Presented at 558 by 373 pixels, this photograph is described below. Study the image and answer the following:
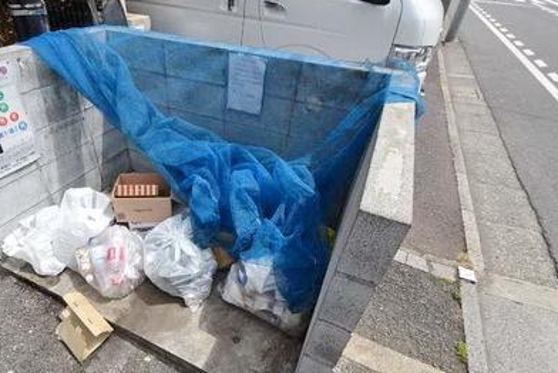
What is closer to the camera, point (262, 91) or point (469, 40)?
point (262, 91)

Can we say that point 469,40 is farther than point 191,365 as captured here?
Yes

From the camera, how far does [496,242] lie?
11.3 ft

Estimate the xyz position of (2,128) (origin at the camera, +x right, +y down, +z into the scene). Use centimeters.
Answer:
(-173, -36, 213)

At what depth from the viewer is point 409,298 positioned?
2.71 metres

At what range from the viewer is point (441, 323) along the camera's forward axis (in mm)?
2571

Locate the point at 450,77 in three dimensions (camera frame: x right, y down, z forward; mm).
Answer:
(3276, -2106, 7866)

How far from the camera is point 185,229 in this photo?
2.37 metres

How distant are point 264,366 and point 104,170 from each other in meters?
2.14

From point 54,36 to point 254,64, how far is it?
4.43 feet

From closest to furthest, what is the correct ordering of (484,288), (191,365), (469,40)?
1. (191,365)
2. (484,288)
3. (469,40)

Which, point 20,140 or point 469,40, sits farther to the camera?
point 469,40

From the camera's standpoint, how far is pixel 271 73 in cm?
243

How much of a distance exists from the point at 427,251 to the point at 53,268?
2829 mm

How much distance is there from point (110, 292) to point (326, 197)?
1.50 meters

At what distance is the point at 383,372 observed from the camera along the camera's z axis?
7.24ft

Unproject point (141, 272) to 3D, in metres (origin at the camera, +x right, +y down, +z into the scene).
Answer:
(-0.92, 0.57, 2.35)

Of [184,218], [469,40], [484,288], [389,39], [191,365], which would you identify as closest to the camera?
[191,365]

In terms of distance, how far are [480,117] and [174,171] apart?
17.5 feet

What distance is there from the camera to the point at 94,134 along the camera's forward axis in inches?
114

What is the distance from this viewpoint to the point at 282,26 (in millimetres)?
3894

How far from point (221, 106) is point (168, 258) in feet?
3.80

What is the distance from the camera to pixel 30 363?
6.17 ft
